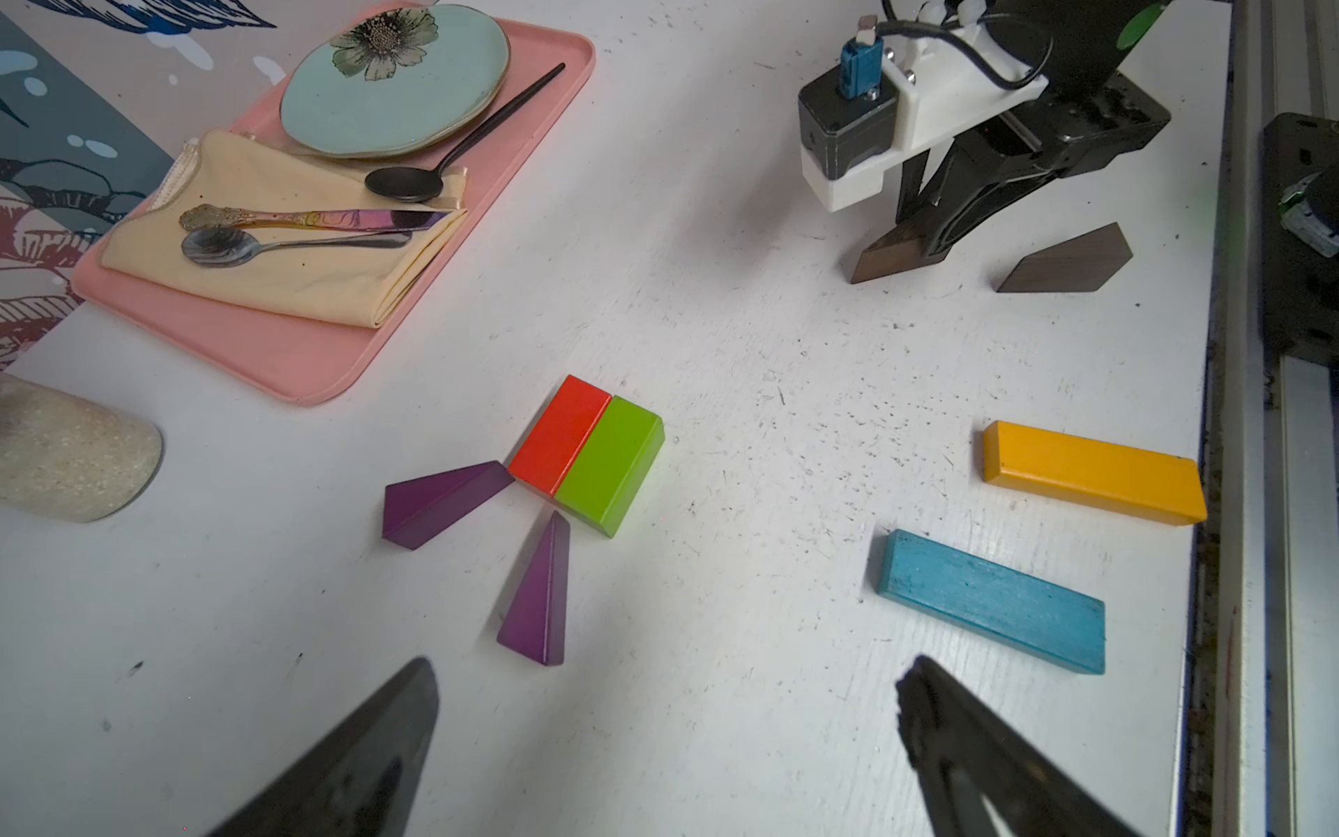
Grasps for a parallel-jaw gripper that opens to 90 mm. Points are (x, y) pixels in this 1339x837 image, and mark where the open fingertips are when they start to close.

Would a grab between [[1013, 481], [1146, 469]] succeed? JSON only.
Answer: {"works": false, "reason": "too_narrow"}

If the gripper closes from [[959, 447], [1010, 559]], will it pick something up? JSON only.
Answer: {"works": false, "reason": "slips"}

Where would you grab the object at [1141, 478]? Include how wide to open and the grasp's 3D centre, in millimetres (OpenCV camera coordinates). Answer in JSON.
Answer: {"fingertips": [[1074, 430], [1084, 527]], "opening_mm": 50, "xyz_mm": [214, 33, 243]}

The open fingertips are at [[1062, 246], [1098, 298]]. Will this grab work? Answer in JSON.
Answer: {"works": true}

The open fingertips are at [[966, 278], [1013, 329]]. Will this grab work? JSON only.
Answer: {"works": false, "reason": "misses"}

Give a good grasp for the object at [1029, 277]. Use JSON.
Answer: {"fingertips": [[1052, 303], [1064, 236]]}

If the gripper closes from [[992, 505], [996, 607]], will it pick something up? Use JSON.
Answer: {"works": false, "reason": "finger_hits_object"}

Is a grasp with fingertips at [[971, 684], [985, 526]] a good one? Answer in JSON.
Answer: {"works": true}

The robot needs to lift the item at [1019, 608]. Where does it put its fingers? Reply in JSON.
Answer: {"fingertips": [[973, 661], [985, 544]]}

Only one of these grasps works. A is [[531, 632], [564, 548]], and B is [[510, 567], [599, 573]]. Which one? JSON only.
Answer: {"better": "B", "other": "too_narrow"}

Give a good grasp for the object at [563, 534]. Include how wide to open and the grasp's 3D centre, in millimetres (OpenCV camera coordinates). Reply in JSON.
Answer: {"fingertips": [[510, 589], [587, 587]], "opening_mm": 39, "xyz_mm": [-59, 85, 236]}

